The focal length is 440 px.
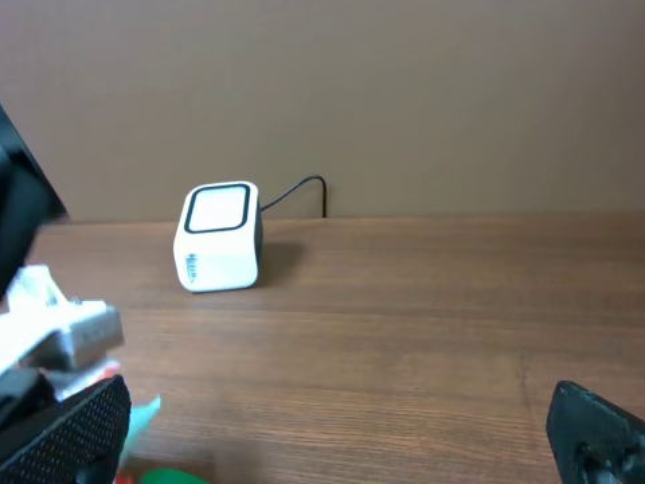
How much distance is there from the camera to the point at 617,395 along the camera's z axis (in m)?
0.30

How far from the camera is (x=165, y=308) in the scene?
0.47m

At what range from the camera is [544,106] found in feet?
1.69

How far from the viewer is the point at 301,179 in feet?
2.04

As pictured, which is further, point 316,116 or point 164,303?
point 316,116

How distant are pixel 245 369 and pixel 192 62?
0.41 meters

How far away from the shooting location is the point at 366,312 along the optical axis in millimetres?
426

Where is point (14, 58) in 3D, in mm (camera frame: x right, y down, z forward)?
(-430, -256, 619)

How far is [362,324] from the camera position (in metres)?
0.41

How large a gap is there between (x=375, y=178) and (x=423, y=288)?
205 millimetres

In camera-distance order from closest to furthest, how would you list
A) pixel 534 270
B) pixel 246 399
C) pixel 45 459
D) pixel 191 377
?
1. pixel 45 459
2. pixel 246 399
3. pixel 191 377
4. pixel 534 270

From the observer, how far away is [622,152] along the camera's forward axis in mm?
524

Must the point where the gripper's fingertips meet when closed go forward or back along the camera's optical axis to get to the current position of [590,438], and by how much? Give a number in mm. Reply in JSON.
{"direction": "back", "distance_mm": 18}

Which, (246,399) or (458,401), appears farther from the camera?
(246,399)

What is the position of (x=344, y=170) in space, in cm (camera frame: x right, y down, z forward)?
(3.1, -10.0, 60.4)

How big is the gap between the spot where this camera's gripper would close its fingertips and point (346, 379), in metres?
0.26

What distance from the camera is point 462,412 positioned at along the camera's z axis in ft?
1.00

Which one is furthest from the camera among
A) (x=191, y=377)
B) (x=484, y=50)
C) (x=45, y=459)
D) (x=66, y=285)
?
(x=66, y=285)

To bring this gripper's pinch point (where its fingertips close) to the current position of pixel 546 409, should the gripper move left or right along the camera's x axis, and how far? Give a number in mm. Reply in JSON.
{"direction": "right", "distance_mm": 154}

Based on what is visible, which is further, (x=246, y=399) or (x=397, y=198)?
(x=397, y=198)

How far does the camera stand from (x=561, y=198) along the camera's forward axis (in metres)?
0.56

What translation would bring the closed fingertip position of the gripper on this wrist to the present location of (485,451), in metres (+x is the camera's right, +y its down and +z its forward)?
(0.102, 0.101, 0.182)

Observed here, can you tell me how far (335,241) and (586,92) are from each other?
351 millimetres

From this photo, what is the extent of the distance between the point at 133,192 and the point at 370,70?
1.341 feet

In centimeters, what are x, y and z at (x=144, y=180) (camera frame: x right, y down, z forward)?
(-27.1, -9.3, 67.5)

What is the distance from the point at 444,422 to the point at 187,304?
0.970ft

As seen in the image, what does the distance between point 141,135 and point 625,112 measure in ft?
2.09
